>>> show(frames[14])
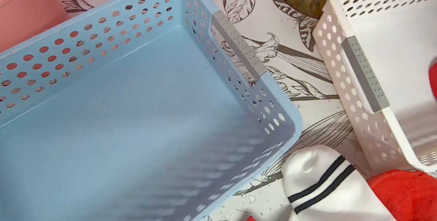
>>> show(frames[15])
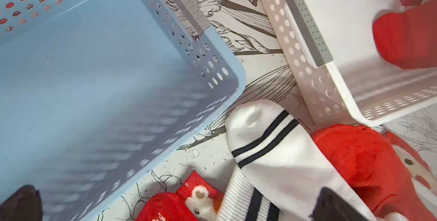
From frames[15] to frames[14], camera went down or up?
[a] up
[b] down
[a] up
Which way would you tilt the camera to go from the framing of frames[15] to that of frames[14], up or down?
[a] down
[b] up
[b] up
